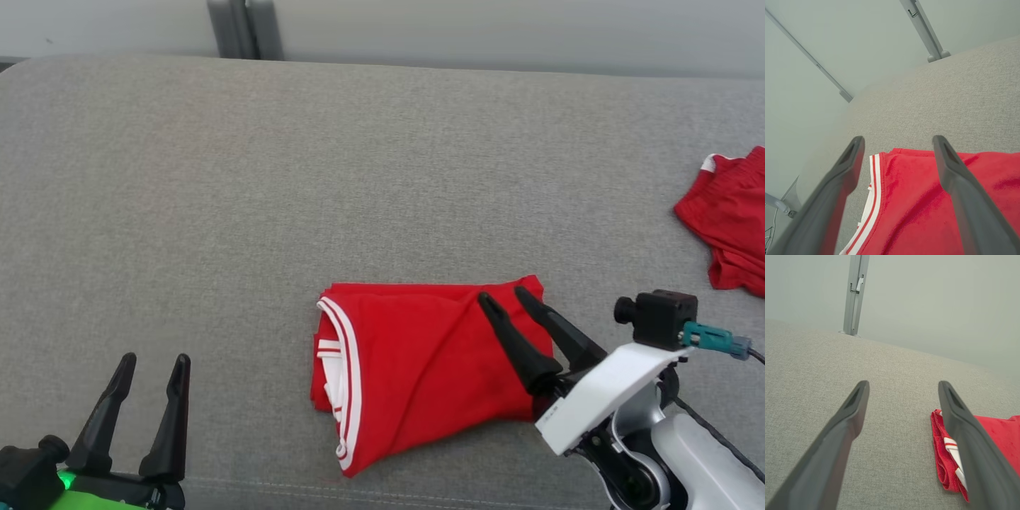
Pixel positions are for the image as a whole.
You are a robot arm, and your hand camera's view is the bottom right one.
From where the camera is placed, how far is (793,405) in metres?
0.244

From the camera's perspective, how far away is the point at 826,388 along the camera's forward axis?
0.915 ft

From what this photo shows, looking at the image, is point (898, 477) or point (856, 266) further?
point (856, 266)

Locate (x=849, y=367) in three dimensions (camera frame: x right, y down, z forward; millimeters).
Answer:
(-83, -30, 339)

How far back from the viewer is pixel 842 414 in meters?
0.080

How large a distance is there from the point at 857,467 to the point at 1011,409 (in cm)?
34.0

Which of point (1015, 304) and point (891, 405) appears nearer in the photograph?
point (891, 405)

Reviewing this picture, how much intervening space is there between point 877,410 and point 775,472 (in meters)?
0.142

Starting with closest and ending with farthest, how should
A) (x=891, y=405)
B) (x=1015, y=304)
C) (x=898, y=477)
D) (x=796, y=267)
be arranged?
(x=898, y=477), (x=891, y=405), (x=796, y=267), (x=1015, y=304)

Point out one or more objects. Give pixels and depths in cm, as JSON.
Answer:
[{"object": "folded garment", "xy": [1018, 453], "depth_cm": 23.8}]

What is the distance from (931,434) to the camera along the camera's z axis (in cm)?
26.0

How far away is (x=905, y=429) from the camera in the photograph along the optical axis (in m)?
0.256

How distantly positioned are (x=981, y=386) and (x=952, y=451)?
0.251 m

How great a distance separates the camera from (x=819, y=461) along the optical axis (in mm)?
62

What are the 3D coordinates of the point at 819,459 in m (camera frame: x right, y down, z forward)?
(-0.026, 0.028, 0.063)

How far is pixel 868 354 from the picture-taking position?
1.321 ft

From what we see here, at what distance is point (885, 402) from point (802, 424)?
121mm

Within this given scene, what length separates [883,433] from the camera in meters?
0.243
